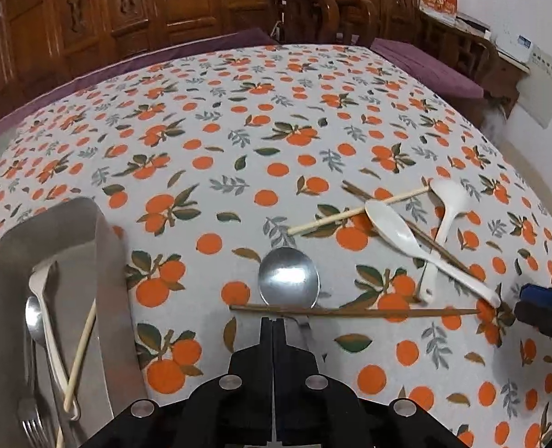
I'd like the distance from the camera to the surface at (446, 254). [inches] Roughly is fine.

9

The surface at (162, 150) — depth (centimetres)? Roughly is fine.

30

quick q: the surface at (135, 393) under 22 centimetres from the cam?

yes

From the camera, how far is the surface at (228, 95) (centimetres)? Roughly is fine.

38

